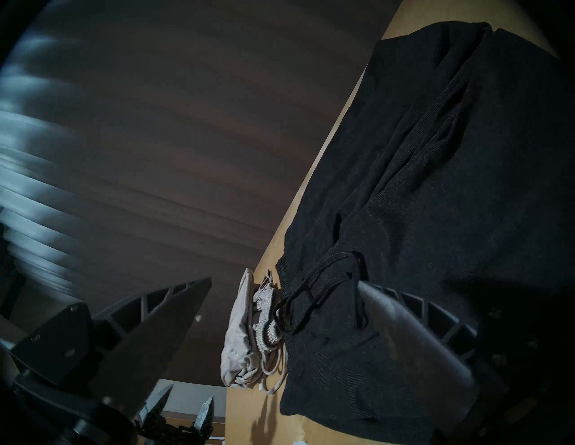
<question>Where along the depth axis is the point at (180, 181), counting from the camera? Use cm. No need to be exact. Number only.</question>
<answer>108</answer>
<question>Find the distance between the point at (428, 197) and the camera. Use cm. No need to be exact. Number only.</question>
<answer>19</answer>
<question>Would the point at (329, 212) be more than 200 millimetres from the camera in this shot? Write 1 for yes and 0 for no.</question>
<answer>1</answer>
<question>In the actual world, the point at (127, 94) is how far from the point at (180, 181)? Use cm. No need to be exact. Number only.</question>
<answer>46</answer>
